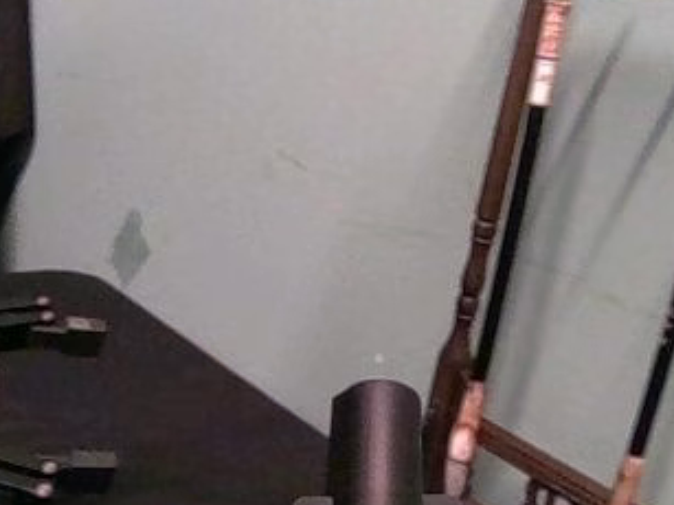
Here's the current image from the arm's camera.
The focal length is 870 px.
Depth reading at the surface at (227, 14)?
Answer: 68.3cm.
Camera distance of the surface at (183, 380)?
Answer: 67.3cm.
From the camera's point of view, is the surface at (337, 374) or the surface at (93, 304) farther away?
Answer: The surface at (93, 304).
